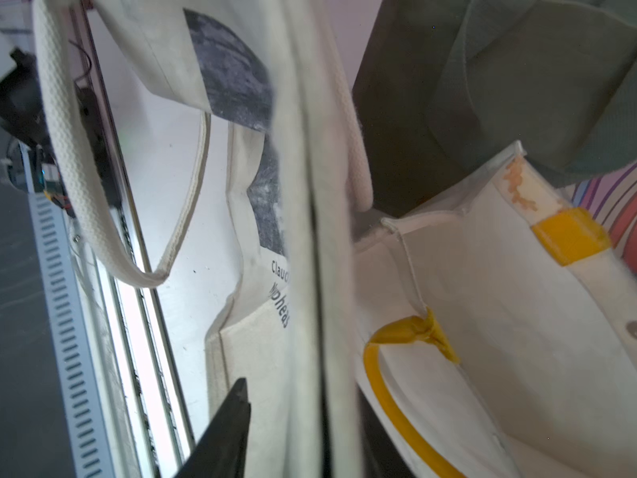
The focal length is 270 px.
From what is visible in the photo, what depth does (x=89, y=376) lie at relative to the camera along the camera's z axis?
32.2 centimetres

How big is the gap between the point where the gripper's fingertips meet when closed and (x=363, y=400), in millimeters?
27

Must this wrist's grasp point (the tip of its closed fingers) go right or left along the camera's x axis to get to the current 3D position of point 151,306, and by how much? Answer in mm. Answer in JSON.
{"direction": "left", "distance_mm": 228}

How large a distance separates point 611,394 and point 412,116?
0.938ft

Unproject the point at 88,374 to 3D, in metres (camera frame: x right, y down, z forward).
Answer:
(-0.298, 0.163, 0.322)

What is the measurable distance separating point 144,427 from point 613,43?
1.858ft

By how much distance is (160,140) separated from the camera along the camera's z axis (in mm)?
411

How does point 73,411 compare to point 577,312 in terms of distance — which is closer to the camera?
point 577,312

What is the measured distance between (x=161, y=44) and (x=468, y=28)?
7.97 inches

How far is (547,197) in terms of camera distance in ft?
0.78

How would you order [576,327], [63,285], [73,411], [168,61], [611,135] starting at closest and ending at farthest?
[168,61] < [611,135] < [576,327] < [73,411] < [63,285]

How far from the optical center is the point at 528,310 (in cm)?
29.4

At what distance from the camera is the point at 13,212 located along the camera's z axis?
34.6cm

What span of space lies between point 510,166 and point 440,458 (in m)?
0.22

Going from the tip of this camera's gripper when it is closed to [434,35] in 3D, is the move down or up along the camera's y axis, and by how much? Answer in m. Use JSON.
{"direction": "up", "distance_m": 0.200}

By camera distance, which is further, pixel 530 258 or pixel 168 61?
pixel 530 258

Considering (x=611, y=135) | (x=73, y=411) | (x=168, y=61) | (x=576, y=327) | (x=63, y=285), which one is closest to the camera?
(x=168, y=61)

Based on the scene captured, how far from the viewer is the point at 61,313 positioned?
331 mm

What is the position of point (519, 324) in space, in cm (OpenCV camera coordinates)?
(21.5, 8.5, 30.7)

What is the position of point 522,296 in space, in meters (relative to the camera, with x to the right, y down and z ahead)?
(0.208, 0.055, 0.293)

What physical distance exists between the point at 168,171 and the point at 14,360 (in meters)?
0.30

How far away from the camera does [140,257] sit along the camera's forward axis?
0.37 m

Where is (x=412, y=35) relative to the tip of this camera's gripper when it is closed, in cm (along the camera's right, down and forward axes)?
(8.3, -20.6, 13.0)

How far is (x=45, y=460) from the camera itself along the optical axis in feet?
0.96

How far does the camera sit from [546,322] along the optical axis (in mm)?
282

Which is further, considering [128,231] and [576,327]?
[128,231]

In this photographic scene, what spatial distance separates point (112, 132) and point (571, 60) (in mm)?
553
